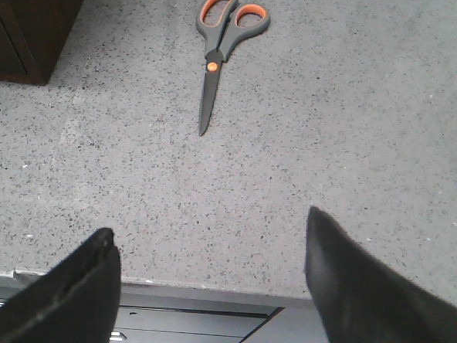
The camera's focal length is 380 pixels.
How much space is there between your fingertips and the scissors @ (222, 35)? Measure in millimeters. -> 330 millimeters.
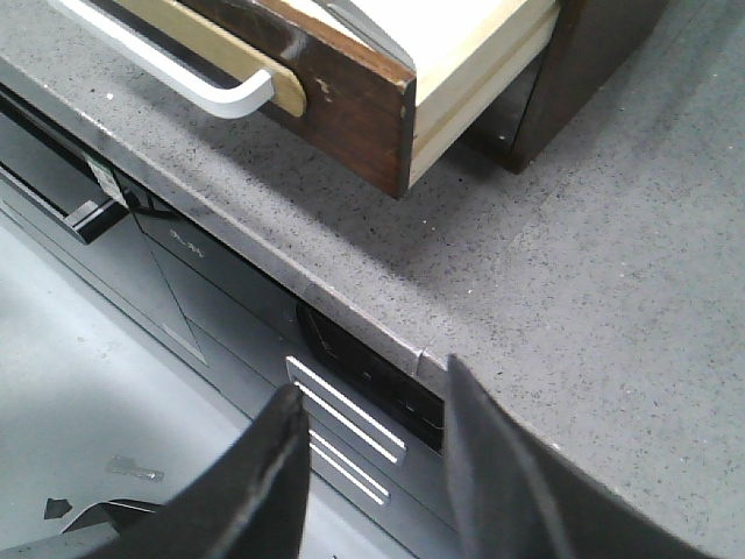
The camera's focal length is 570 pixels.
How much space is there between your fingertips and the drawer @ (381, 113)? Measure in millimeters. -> 165 millimeters.
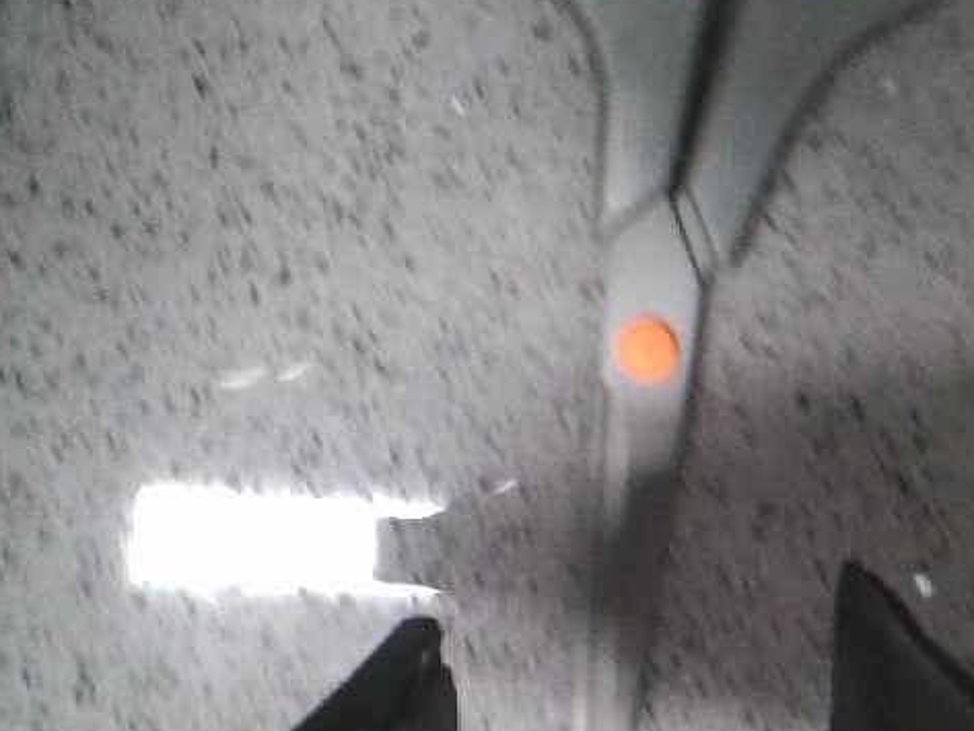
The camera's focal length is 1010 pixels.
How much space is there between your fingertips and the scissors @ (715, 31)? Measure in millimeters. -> 102 millimeters.
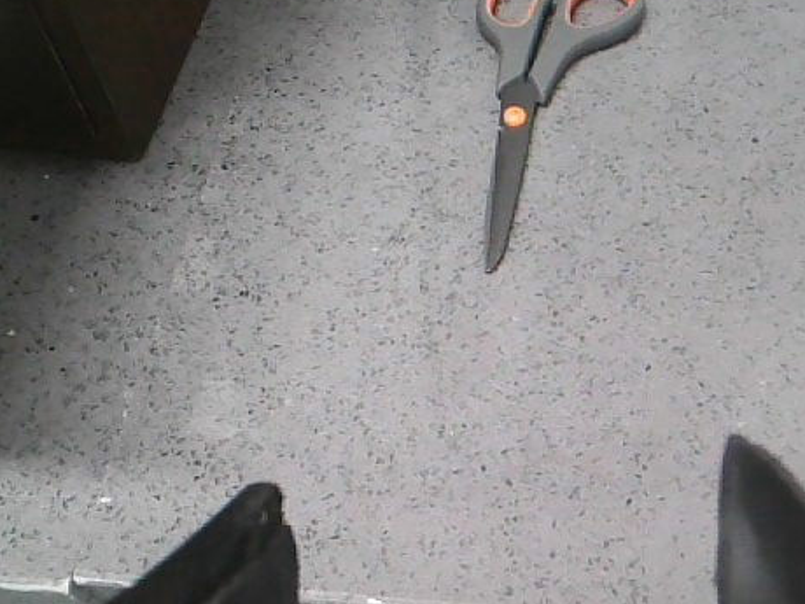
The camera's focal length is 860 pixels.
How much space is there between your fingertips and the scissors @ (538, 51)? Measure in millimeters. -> 326 millimeters.
